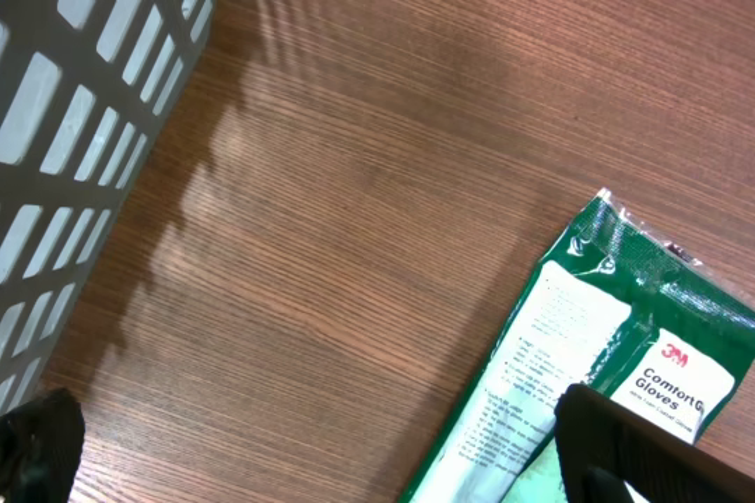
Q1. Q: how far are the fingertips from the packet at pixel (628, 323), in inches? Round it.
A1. 9

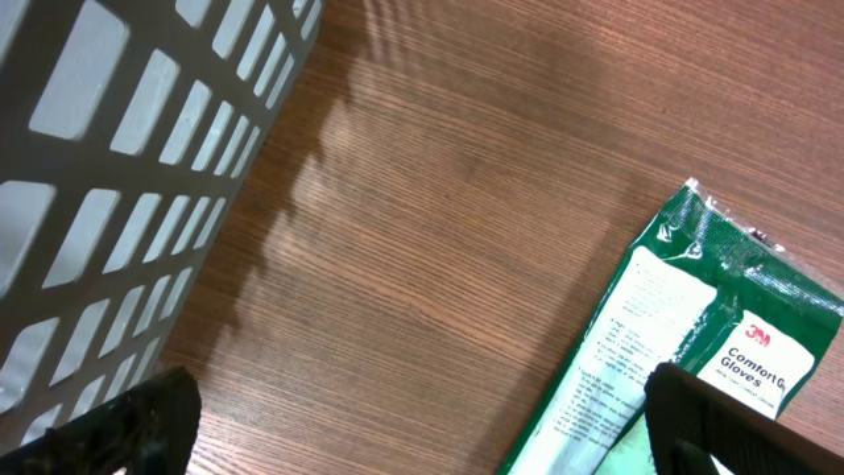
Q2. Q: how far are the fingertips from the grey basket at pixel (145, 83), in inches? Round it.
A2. 4

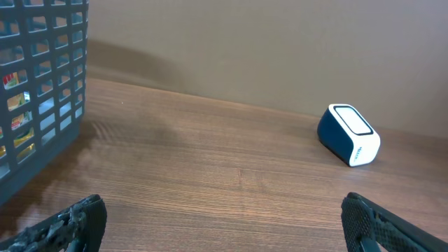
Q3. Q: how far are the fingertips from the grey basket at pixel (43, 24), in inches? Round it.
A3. 11

